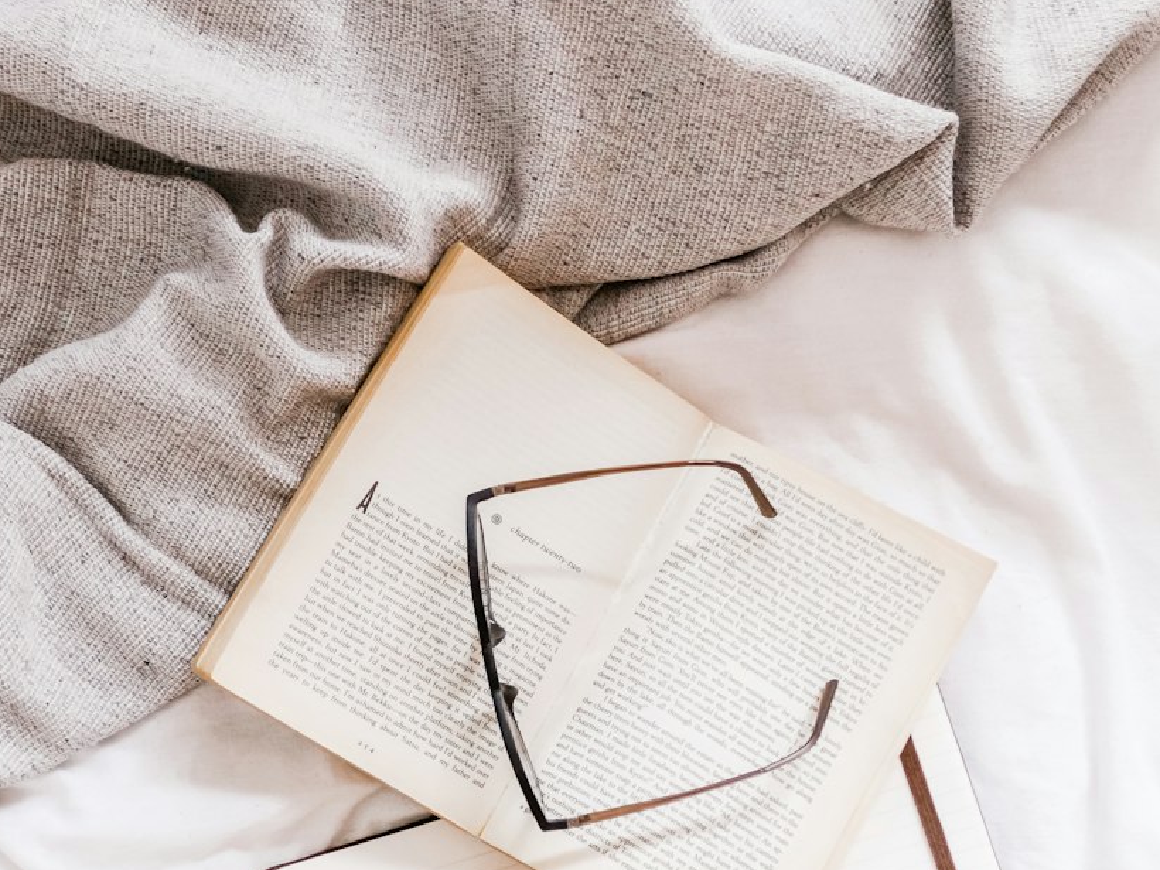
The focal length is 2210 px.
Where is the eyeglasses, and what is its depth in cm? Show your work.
Pixel: (511, 692)
Edge pixels: (534, 477), (647, 809)
Apparent size = sqrt((647 - 534)**2 + (809 - 477)**2) = 351 px
True size ~ 13.4 cm
Depth = focal length * true size / apparent size = 2210 * 13.4 / 351 = 84.4 cm
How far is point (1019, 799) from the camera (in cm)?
86.7
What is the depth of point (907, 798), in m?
0.865
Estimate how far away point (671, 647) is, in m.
0.862
